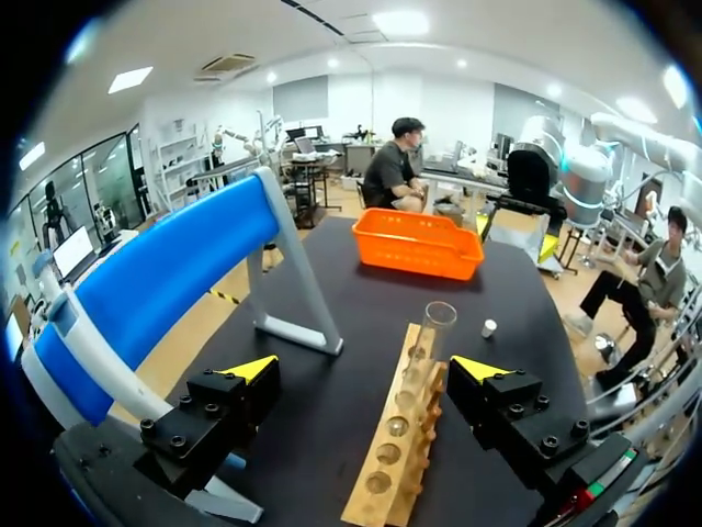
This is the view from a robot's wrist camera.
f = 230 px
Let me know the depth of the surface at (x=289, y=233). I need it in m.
0.245 m

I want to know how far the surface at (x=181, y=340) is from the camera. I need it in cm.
121.2 cm

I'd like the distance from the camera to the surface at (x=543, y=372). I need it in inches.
11.4 in

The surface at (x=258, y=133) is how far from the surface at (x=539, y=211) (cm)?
346.0 cm

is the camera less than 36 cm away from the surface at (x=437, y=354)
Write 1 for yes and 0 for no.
1

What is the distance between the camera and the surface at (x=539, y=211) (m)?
0.259 m

